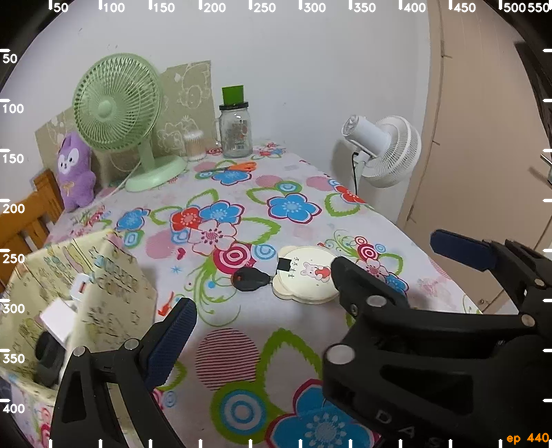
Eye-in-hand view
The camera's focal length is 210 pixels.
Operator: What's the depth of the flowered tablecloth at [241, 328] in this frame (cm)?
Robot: 18.4 cm
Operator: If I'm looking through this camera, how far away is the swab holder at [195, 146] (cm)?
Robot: 49.3 cm
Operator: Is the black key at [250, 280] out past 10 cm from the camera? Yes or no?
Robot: Yes
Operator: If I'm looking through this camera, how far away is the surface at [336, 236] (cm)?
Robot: 27.4 cm
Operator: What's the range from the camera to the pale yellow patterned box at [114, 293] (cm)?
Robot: 12.4 cm
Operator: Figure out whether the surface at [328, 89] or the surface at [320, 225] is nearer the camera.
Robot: The surface at [320, 225]
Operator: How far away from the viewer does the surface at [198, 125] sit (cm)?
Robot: 52.4 cm
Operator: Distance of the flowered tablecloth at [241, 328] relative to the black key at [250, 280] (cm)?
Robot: 5.4 cm
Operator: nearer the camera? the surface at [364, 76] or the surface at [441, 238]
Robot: The surface at [441, 238]
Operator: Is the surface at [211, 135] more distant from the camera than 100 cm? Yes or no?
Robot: No
